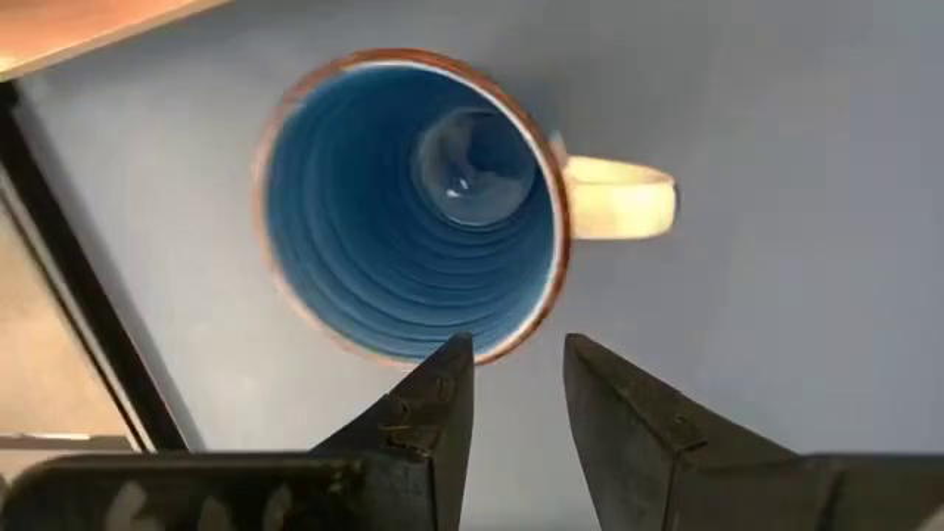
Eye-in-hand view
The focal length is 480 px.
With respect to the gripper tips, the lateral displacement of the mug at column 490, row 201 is 0.004 m to the left.
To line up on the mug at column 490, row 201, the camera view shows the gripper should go up.
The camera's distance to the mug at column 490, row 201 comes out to 0.208 m.
